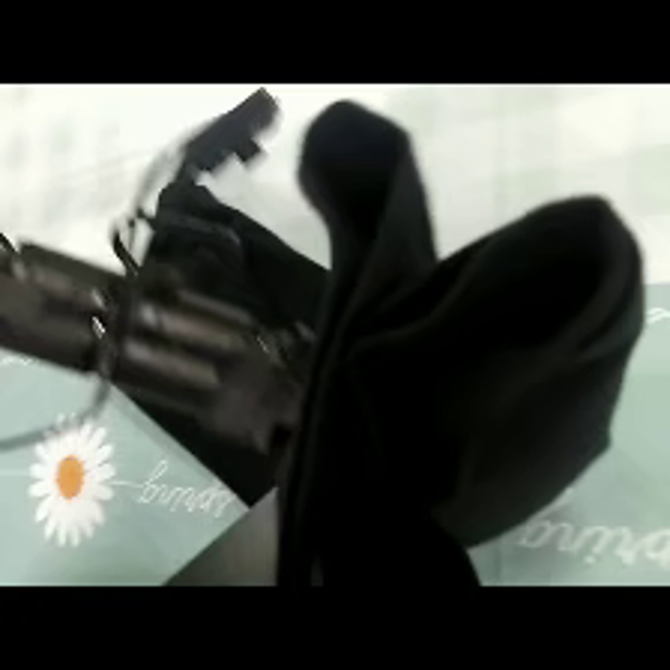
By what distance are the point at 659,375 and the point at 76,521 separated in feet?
1.570

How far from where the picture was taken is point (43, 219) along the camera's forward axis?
2.305ft

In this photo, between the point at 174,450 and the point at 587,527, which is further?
the point at 174,450

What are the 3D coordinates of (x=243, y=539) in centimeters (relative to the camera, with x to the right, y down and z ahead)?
(-1.0, 3.7, 15.3)

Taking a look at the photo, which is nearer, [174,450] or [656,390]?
[656,390]

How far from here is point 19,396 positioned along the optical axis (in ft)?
2.245

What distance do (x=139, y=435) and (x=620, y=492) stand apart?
37.5 cm

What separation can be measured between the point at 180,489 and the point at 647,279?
14.27 inches

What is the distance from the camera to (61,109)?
0.712m

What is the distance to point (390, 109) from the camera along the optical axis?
0.486m

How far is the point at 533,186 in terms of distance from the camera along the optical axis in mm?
422

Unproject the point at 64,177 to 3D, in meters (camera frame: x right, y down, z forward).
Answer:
(-0.229, -0.196, 0.693)

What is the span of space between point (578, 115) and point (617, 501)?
0.746 ft

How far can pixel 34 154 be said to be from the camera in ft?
2.390

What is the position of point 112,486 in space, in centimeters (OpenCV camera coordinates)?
(-15.5, 9.9, 59.5)

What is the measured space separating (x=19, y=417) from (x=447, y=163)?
0.471 metres

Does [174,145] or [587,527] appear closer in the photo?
[587,527]

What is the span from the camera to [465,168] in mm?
449

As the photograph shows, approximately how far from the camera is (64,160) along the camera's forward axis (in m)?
0.697

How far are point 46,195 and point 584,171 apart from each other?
0.524m

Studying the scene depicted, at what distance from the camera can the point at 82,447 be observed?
62.3 cm
